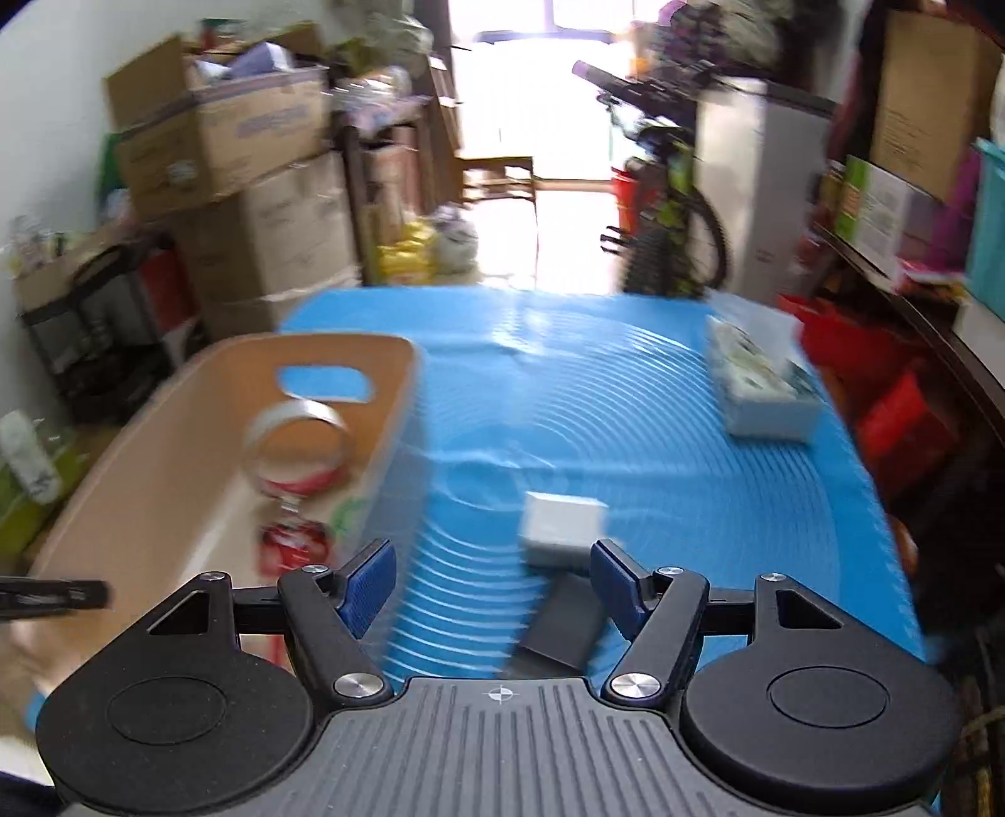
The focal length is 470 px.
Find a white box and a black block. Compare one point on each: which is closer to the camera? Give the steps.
White box: at (563, 525), depth ≈ 29.2 cm
Black block: at (563, 623), depth ≈ 24.9 cm
Depths: 24.9 < 29.2
Closer: black block
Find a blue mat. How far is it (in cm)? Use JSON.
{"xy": [629, 403], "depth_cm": 42.5}
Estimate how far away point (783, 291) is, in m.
1.238
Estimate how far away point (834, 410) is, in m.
0.403
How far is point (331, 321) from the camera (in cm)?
57.5
